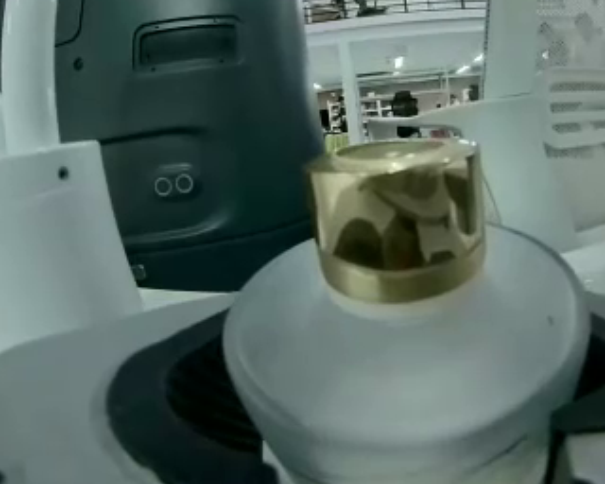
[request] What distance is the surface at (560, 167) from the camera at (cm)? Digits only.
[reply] 19.3
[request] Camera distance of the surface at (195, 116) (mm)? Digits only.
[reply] 315
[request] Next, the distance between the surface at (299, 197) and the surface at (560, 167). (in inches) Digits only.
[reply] 12.2
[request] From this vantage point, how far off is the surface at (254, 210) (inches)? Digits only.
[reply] 14.1
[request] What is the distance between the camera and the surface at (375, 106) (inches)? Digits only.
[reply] 202.5
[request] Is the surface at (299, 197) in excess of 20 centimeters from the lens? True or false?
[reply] true
